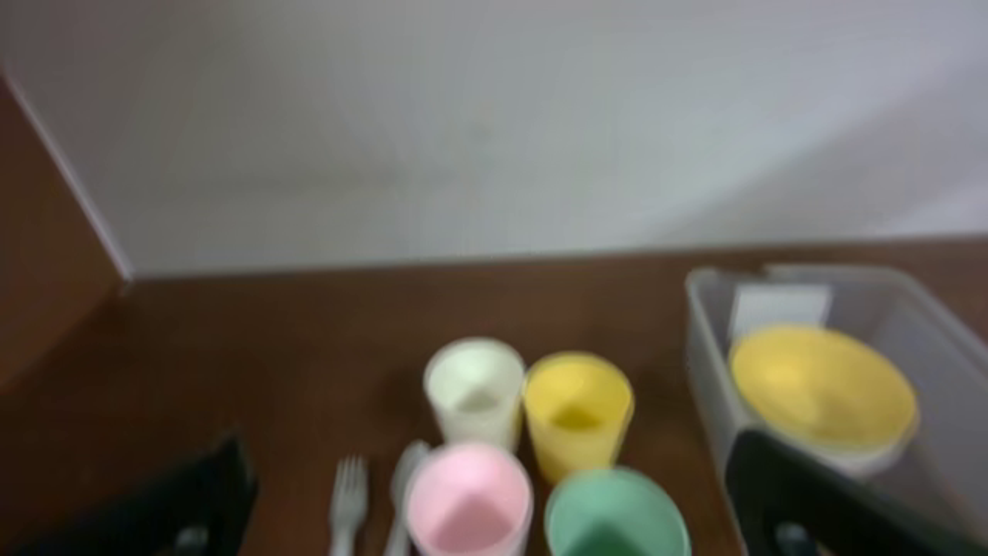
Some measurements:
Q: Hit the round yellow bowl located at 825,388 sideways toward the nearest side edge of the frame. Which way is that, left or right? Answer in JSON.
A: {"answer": "right"}
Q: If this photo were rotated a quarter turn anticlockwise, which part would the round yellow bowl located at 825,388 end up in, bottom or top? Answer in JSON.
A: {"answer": "top"}
